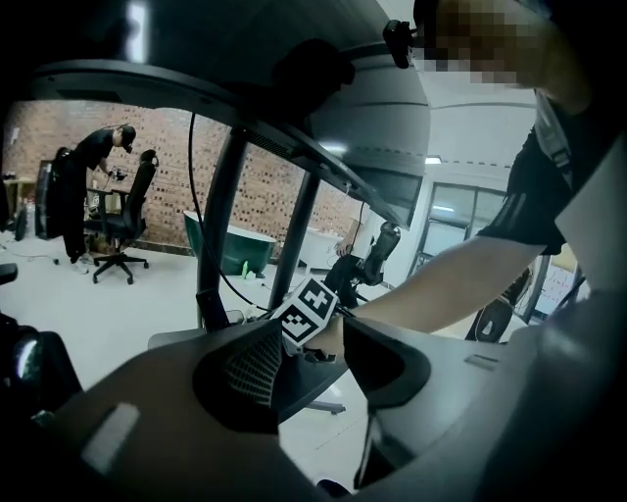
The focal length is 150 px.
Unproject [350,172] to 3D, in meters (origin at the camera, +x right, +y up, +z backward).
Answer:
(0.063, 0.132, -0.236)

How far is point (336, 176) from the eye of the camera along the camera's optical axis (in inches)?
9.55

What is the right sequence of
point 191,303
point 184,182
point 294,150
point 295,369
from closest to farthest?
point 294,150
point 295,369
point 191,303
point 184,182

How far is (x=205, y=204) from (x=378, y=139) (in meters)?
2.351

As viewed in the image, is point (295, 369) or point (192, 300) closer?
point (295, 369)

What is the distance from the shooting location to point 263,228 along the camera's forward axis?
243.2cm

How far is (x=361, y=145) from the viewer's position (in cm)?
23.7

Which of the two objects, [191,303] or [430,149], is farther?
[430,149]

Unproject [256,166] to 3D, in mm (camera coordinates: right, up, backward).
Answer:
(-898, 1284, -2055)

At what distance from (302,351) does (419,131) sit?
82.0cm

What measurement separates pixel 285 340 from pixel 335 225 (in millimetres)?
3176

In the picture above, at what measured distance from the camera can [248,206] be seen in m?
2.186

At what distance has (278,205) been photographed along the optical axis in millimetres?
2473

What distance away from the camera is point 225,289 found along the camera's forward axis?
146.2 cm

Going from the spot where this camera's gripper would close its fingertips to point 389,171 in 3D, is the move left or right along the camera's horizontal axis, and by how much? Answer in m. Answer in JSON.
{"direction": "right", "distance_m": 0.191}

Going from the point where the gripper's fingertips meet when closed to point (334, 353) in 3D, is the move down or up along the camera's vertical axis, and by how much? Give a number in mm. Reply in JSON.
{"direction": "down", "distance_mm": 128}

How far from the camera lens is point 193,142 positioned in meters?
1.442

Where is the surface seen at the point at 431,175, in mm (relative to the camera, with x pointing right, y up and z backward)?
(2677, 1649, -2647)

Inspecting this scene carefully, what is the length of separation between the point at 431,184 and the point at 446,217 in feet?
2.615

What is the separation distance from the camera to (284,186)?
7.959 feet

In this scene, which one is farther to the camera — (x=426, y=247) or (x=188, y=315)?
(x=426, y=247)

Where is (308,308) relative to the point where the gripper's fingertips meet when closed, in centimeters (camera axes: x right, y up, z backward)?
(-1.6, -2.9, -8.6)

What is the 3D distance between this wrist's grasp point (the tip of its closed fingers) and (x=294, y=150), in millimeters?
211

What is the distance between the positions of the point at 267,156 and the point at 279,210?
0.918 m

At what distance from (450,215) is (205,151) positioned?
4.619 m

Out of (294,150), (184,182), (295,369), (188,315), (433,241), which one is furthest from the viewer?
(433,241)

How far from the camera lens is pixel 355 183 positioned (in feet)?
0.875
